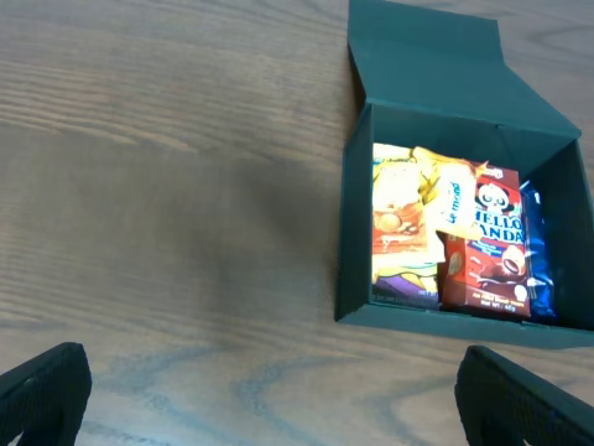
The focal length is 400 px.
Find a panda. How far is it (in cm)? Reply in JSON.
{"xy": [491, 193], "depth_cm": 36.4}
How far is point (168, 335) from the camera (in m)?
0.34
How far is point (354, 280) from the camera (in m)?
0.32
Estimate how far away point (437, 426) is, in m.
0.33
